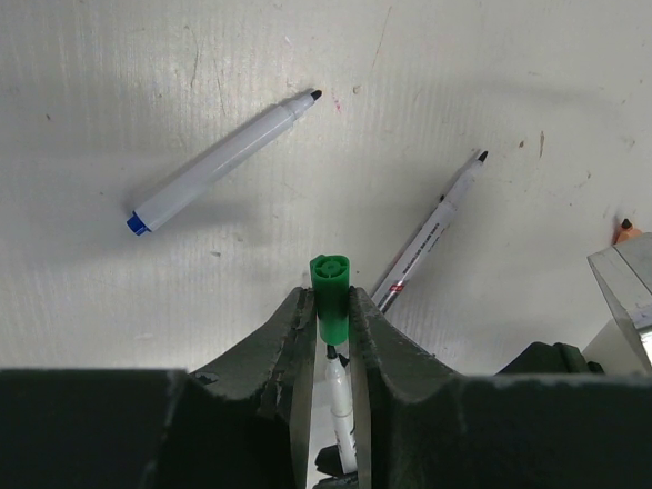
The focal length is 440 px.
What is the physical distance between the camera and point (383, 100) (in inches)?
7.40

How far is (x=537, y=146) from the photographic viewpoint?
0.241 m

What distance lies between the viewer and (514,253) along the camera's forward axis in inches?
10.55

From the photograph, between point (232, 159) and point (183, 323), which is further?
point (183, 323)

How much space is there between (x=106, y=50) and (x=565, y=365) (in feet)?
0.670

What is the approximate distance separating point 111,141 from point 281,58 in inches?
2.66

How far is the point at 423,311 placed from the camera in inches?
9.83

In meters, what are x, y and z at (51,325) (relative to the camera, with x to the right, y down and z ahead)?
(-0.102, 0.030, 0.161)

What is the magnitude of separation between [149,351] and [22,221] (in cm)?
7.0

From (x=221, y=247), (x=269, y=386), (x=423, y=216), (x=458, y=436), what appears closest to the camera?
(x=458, y=436)

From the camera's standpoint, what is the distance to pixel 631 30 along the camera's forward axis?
0.791ft

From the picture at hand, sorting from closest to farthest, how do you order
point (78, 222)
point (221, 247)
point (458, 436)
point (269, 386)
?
1. point (458, 436)
2. point (269, 386)
3. point (78, 222)
4. point (221, 247)

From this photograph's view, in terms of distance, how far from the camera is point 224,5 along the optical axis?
0.147 m

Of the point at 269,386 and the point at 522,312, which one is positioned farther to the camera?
the point at 522,312

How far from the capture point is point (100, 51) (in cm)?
13.7

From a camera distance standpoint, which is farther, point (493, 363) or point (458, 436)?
point (493, 363)

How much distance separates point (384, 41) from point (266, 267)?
107mm

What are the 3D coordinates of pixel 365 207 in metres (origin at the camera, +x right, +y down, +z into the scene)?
(0.019, -0.017, 0.204)

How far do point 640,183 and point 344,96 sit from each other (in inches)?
9.82

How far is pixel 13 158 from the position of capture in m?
0.137

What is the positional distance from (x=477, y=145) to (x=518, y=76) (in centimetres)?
3.9

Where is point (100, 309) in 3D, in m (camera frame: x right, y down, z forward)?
(-0.086, 0.025, 0.167)

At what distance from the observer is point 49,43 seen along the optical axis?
0.131m
